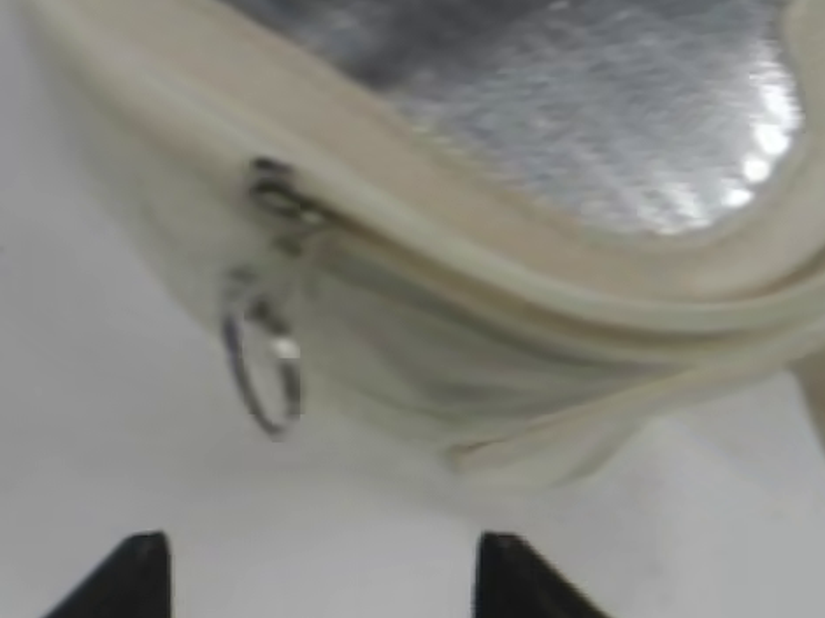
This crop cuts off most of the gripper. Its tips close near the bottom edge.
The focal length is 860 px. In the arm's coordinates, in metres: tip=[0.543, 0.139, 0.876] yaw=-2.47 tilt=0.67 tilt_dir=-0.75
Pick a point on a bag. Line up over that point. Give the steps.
Bag: pixel (513, 211)
Spot straight below the gripper: (358, 614)
Offset right in the picture ≈ 0.026 m
Offset up in the picture ≈ 0.048 m
Picture right, in the arm's axes = (cos(yaw), sin(yaw)) = (cos(-2.47), sin(-2.47)) = (-0.783, -0.622)
Picture up, in the arm's axes = (-sin(yaw), cos(yaw)) = (0.622, -0.783)
Move = offset right × picture right + offset up × picture up = 0.026 × (-0.783, -0.622) + 0.048 × (0.622, -0.783) = (0.009, -0.054) m
New position = tip + move = (0.543, 0.139) + (0.009, -0.054) = (0.552, 0.085) m
Length of the move = √(0.009² + (-0.054)²) = 0.055 m
Lined up already (within 0.02 m)? 0.055 ≥ 0.02, so no
